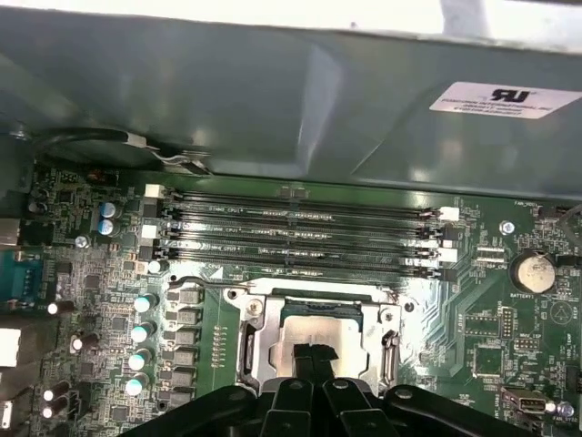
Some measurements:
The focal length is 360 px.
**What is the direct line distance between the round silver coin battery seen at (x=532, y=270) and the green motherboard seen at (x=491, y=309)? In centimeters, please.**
2.9 cm

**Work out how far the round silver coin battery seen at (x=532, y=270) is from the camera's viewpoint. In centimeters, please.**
18.9 cm

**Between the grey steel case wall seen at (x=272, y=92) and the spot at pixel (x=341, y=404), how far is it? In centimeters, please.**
8.9 cm

